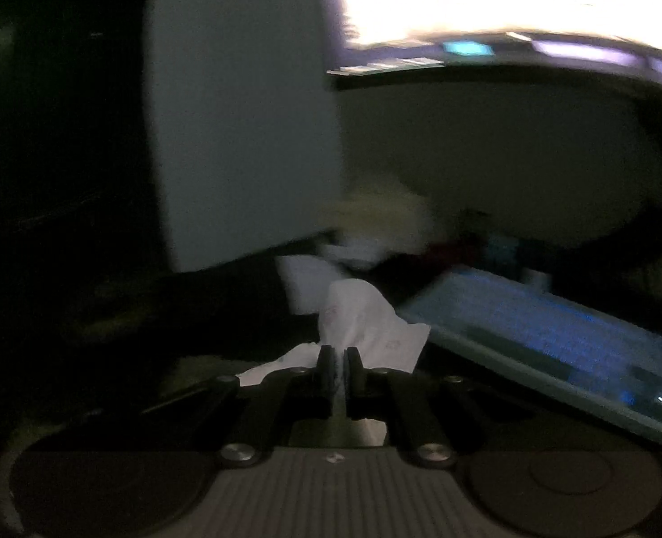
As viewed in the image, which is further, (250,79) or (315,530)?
(250,79)

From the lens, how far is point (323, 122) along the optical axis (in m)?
0.877

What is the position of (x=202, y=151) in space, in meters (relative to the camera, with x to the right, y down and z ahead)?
(-0.515, -0.468, 1.210)

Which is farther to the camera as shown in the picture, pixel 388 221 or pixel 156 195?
pixel 156 195

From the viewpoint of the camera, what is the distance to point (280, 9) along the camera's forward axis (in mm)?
800

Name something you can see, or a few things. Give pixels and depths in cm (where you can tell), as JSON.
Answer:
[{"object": "dark desk", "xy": [231, 298], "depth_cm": 46.3}, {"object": "white tissue", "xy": [364, 320]}]

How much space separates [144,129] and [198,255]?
588 mm

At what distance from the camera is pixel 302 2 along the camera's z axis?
739mm

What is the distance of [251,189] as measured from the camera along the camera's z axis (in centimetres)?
122.9

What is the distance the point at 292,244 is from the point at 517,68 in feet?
1.644

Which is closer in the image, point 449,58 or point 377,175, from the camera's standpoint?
point 449,58

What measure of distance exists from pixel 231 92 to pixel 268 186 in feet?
1.364

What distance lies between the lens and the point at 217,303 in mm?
453

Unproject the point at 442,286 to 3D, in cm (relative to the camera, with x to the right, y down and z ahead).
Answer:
(14.4, 2.2, 41.5)

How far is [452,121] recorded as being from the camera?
594 mm

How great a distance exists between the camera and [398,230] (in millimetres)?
537

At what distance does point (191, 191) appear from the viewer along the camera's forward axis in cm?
124.6

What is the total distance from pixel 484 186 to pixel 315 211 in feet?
1.820
